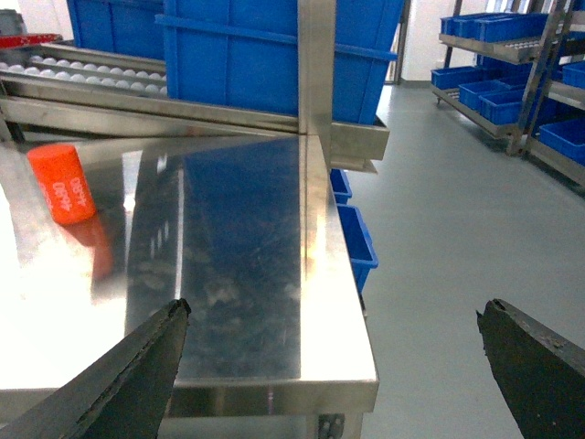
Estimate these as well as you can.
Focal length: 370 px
Operator: Report the depth value at the capacitor at [63, 183]. Give it in cm. Leave out the unit.
Robot: 41
Operator: How far left or right of the fingertips is the capacitor at [63, 183]? Give it in cm.
Robot: left: 28
